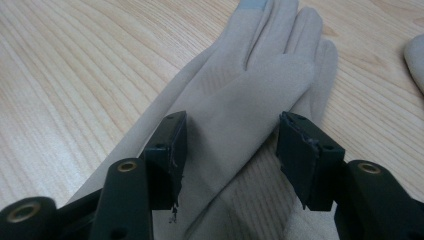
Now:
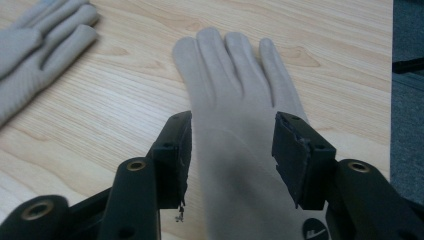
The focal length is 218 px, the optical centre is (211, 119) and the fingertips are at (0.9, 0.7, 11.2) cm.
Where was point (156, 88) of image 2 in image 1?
[377, 92]
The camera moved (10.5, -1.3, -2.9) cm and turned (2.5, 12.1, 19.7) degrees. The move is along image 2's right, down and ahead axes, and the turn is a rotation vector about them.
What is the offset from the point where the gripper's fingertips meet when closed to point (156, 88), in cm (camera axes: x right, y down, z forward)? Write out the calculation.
In image 1: (377, 92)
Lens distortion: small
Without the rotation = (377, 92) rotated by (-2.5, -12.1, -19.7) degrees = (299, 64)
Shift in x = 299 − 156 = 143 px
Pixels from centre = 299 − 211 = 88 px
Depth = (focal length × move right − pixels from centre × move ahead) / shift = (218 × 10.5 − 88 × (-2.9)) / 143 = (2289 − (-255.2)) / 143 = 2544.2 / 143 = 17.8 cm
Right of the camera = (x − centre x) × depth / focal length = (156 − 211) × 17.8 / 218 = -4.5 cm
Down from the camera = (y − centre y) × depth / focal length = (88 − 119) × 17.8 / 218 = -2.5 cm
From the fingertips = (right, down, depth) − fingertips = (-4.5, -2.5, 17.8) − (0.9, 0.7, 11.2) = (-5.4, -3.2, 6.6) cm
Between the fingers? no
